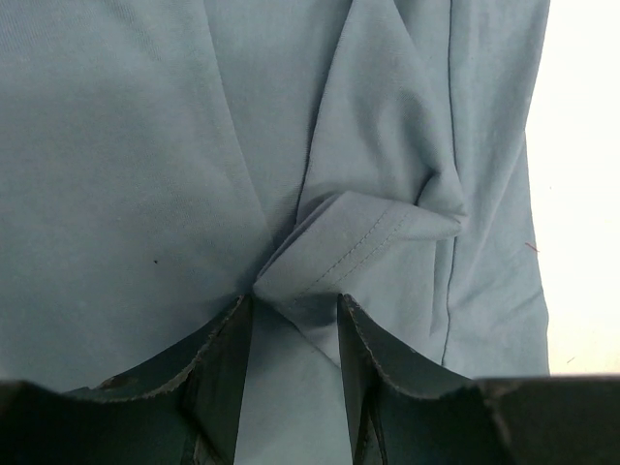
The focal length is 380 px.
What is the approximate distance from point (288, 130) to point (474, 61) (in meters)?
0.109

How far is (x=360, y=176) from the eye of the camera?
0.170 meters

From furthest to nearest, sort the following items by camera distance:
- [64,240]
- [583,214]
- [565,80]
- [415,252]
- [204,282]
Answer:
1. [583,214]
2. [565,80]
3. [415,252]
4. [204,282]
5. [64,240]

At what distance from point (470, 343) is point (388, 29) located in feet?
0.583

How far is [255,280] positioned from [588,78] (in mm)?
246

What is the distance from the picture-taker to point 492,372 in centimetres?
24.1

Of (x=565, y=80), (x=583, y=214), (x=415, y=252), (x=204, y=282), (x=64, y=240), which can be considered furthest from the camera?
(x=583, y=214)

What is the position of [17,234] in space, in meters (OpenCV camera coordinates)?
(-0.096, 0.000, 0.120)

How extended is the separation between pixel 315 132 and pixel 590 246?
0.241 m

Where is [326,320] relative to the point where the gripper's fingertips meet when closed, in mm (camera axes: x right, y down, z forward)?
(13, 13, 20)

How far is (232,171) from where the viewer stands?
14.7 centimetres

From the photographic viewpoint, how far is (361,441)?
0.275 feet

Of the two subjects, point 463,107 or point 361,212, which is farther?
point 463,107

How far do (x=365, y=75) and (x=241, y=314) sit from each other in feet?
0.364

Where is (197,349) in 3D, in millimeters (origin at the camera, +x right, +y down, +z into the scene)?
(-29, 27, 90)

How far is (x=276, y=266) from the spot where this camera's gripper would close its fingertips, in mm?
14

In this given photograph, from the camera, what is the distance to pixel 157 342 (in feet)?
0.482

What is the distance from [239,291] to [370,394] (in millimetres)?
98

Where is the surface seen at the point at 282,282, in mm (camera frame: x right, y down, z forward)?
(-14, 19, 152)

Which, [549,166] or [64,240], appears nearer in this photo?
[64,240]

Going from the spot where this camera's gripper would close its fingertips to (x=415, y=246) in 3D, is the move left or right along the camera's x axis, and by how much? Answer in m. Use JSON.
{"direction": "right", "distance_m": 0.056}

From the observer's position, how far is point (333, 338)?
174 millimetres

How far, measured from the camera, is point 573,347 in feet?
0.962

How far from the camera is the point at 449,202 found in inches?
7.26

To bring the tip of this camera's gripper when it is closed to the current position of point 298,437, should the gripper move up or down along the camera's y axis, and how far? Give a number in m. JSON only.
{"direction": "down", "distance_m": 0.073}

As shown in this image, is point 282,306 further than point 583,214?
No

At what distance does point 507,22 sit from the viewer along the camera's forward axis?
19.4cm
